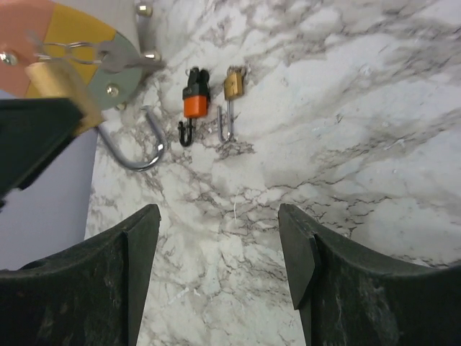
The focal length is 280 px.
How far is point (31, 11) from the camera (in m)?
0.36
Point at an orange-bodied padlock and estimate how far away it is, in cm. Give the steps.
Location: (196, 94)
Opposite edges: (189, 145), (199, 70)
Size in pixels = √((199 - 189)² + (145 - 70)²) = 76 px
Actual size ≈ 10.7 cm
Distance = focal length × actual size / size in pixels = 280 × 10.7 / 76 = 39.4 cm
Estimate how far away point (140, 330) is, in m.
0.49
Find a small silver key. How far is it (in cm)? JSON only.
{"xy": [116, 59], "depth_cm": 46.1}
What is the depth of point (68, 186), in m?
0.73
